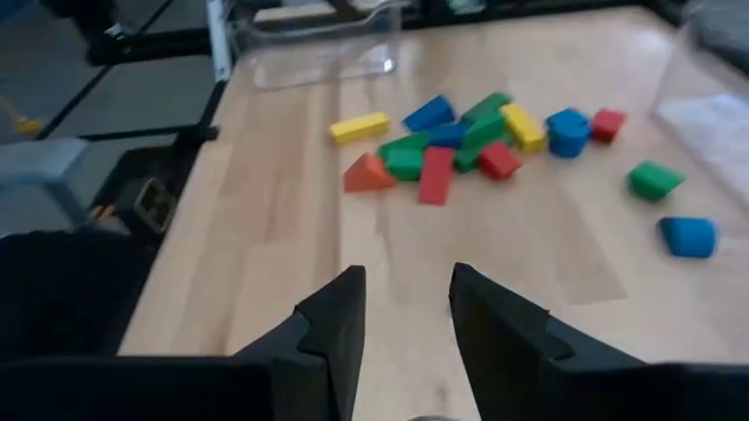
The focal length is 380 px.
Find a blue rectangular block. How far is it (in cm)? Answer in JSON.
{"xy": [446, 135], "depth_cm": 43.9}
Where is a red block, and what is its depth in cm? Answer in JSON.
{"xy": [438, 156], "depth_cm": 40.9}
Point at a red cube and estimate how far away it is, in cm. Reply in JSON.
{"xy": [610, 118], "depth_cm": 42.9}
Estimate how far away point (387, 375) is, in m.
0.281
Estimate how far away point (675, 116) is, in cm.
45.2
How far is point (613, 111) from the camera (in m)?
0.435
